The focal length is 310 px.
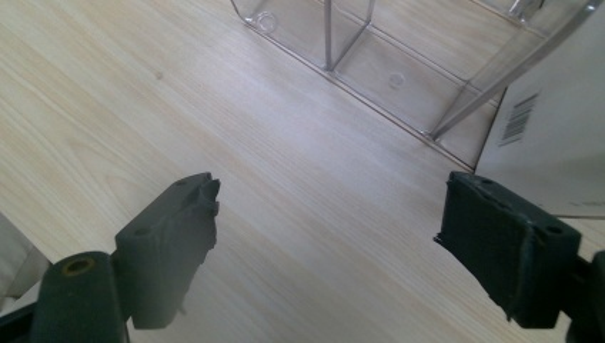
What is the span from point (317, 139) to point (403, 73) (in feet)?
0.236

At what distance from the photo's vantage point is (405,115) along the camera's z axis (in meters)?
0.203

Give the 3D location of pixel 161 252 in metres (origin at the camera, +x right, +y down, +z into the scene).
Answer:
(-0.030, 0.017, 0.066)

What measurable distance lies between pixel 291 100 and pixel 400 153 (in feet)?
0.264

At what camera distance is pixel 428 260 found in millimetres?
188

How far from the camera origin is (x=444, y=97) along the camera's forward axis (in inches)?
7.92

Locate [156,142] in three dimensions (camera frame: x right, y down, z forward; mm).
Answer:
(-104, -21, 221)

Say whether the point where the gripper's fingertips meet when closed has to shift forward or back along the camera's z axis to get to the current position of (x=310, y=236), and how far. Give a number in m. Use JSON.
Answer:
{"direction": "forward", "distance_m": 0.086}

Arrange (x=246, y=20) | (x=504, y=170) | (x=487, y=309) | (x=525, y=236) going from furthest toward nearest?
(x=246, y=20), (x=487, y=309), (x=504, y=170), (x=525, y=236)

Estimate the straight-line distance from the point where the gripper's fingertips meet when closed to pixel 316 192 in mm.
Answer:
90

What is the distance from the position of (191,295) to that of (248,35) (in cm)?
18.4

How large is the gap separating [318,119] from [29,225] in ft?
0.730

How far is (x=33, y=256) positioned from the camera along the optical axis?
369 millimetres

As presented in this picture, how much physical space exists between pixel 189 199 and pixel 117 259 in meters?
0.022

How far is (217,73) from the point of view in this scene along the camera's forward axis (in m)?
0.223

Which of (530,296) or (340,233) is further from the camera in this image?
(340,233)

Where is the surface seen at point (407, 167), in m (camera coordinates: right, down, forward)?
(0.067, -0.002, 0.198)

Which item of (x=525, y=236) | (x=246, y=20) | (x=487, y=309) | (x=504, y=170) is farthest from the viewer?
(x=246, y=20)

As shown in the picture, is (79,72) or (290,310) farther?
(79,72)

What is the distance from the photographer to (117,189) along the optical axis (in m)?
0.219

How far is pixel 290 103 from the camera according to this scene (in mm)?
213

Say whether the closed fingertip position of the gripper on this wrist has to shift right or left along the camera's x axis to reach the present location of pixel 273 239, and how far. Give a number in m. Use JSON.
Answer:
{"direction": "left", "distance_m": 0.027}

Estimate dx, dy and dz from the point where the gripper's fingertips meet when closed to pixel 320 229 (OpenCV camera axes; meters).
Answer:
(0.003, 0.031, 0.086)

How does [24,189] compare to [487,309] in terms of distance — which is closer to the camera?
[487,309]

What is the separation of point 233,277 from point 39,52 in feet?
0.780

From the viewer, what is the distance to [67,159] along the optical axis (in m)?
0.228

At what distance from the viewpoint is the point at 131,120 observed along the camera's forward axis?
22.6 centimetres
